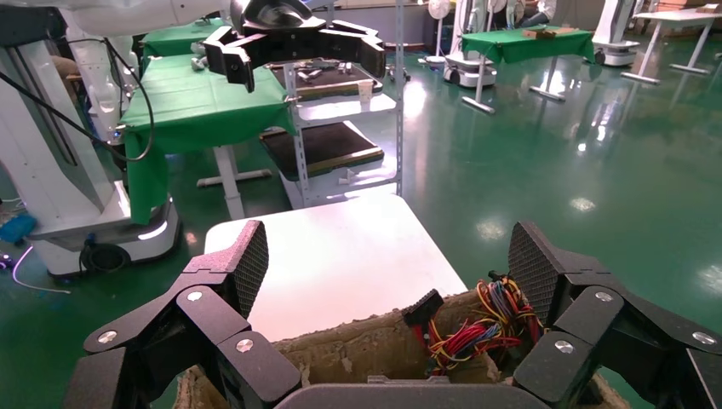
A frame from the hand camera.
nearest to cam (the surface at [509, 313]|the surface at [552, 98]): The surface at [509, 313]
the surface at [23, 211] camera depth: 1.73 meters
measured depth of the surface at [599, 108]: 3.84 meters
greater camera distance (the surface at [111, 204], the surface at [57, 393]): The surface at [111, 204]
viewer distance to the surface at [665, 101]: 3.94 meters
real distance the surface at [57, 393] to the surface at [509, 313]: 1.72 meters
